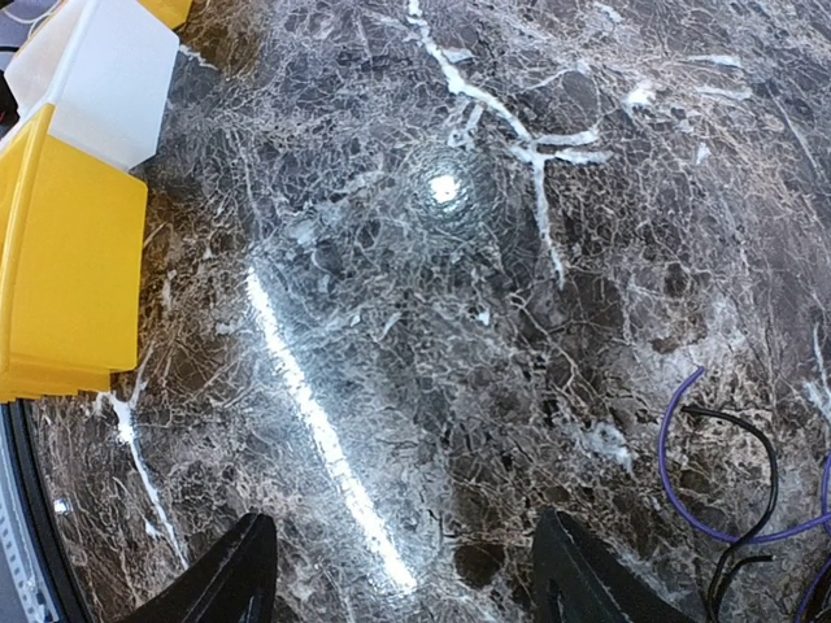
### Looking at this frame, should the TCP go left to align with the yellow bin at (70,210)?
Yes

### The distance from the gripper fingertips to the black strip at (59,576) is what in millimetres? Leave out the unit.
278

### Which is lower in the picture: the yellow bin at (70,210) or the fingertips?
The fingertips

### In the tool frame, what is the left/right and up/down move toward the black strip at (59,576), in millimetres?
left 228 / down 155

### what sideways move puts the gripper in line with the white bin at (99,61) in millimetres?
left 159

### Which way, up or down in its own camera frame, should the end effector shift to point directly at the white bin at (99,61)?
up

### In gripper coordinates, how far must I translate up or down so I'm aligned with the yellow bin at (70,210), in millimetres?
up 61

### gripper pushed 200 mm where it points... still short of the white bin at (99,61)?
No

